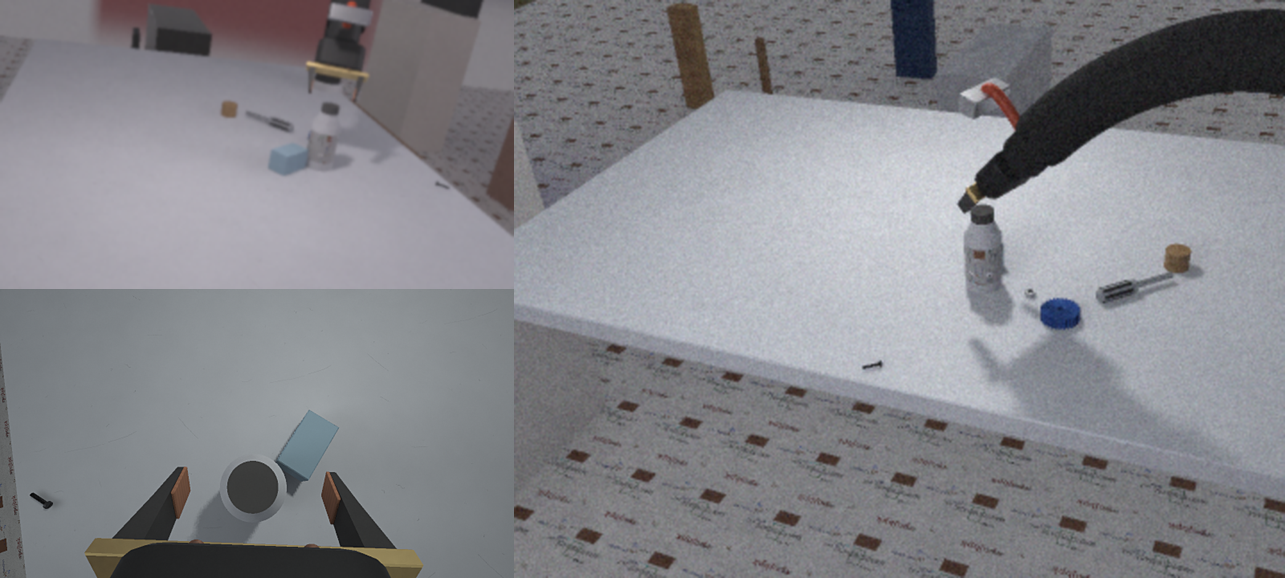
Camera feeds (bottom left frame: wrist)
1. Could you estimate how far the bottle at 253,488 is from the camera?
5.1 inches.
2. Estimate depth: the block at 306,446.
About 8.4 inches.
3. Estimate the camera's range to pixel 465,570.
8.7 inches, roughly.
4. How much distance separates the camera from the bolt at 42,501?
9.0 inches.
5. What's the distance from my viewpoint to pixel 391,378?
Roughly 10.6 inches.
6. How far is pixel 456,558 from where the picture was taken?
I'd say 8.7 inches.
7. How far is pixel 311,299 from me, looking through this camera?
11.7 inches.
8. what is distance of pixel 366,389 to the camera
Close to 10.5 inches.
